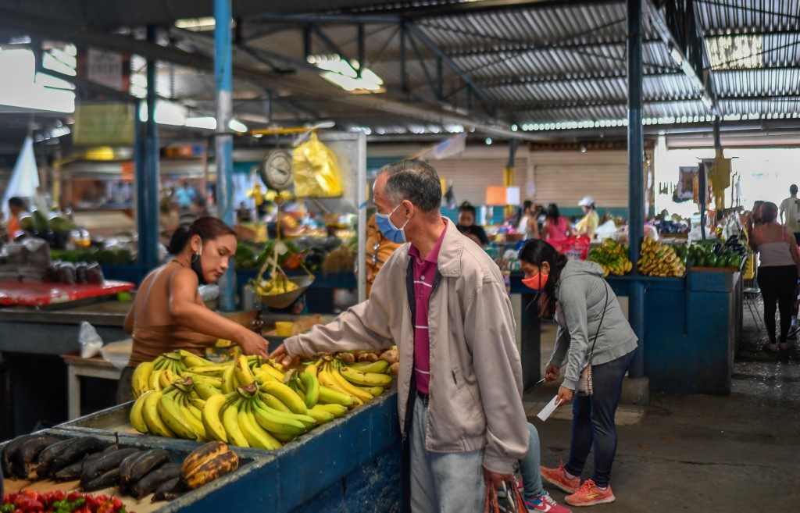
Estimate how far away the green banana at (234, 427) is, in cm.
274.8
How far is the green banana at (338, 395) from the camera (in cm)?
309.0
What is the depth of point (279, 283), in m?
6.148
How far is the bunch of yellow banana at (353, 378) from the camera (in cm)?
343.9
